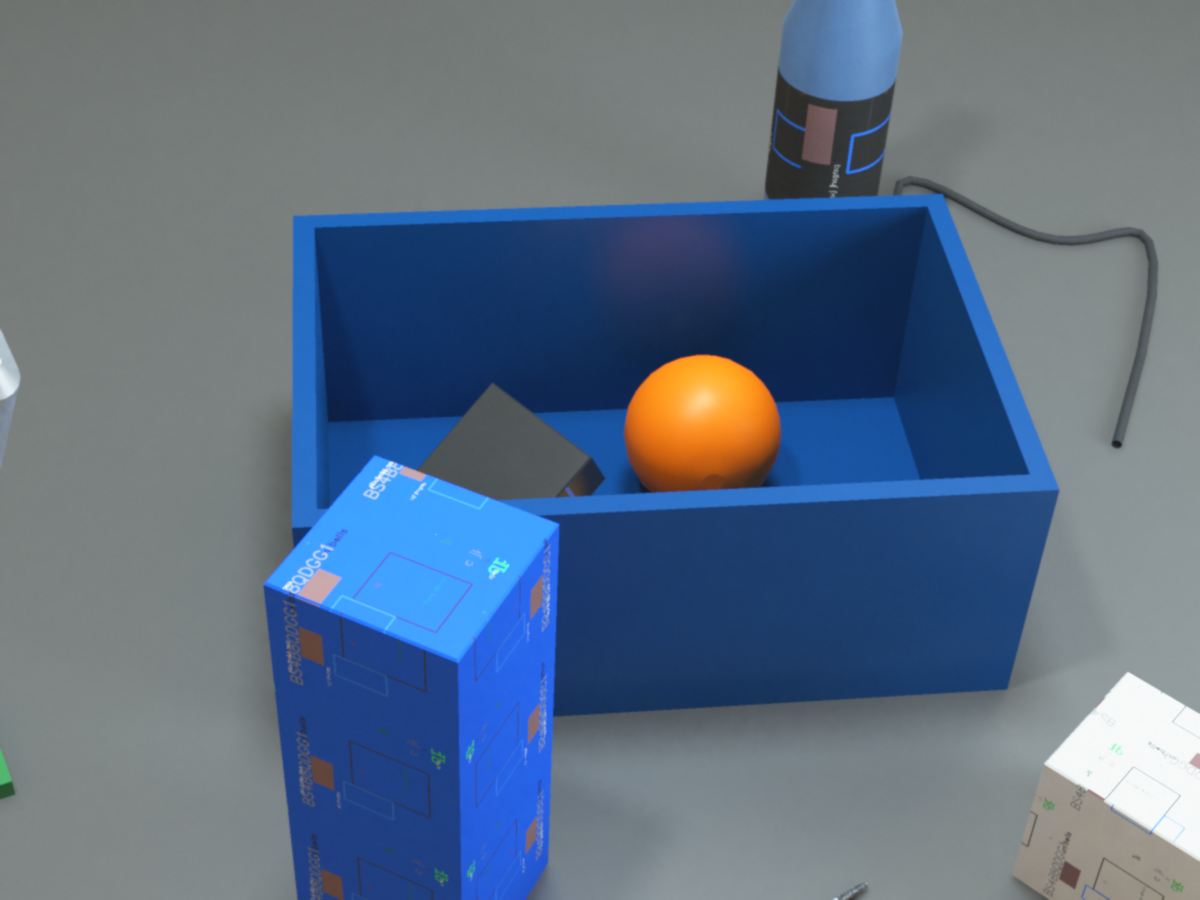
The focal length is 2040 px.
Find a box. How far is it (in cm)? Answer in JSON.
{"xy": [416, 692], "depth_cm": 65.2}
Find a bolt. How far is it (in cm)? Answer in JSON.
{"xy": [852, 891], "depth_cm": 79.8}
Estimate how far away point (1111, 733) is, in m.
0.78
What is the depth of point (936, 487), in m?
0.80
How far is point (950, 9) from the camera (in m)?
1.31
